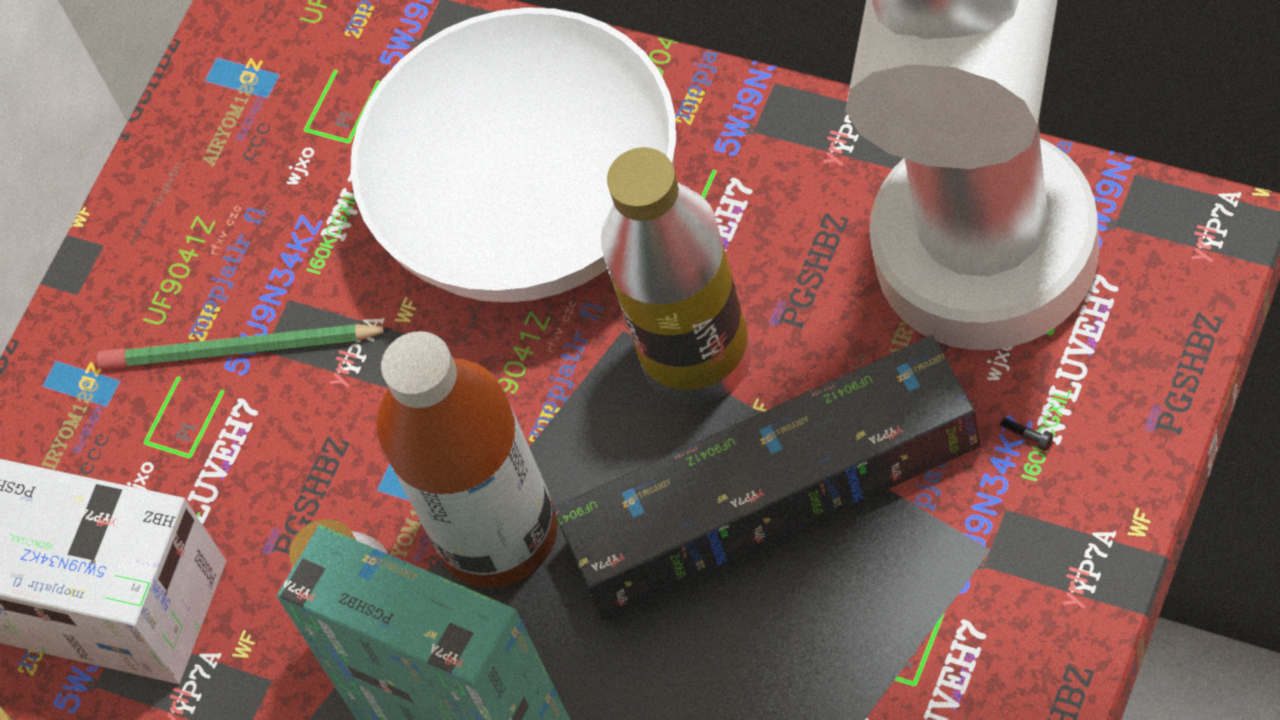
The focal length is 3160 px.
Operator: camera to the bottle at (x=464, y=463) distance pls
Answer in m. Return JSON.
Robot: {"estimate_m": 1.38}
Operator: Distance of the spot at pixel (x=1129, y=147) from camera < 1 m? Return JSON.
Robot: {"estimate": false}
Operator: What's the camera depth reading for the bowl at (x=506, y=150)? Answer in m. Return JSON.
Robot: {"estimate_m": 1.59}
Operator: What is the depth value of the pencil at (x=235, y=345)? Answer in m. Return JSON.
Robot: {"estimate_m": 1.56}
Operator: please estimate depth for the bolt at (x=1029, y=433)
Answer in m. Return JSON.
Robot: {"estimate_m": 1.46}
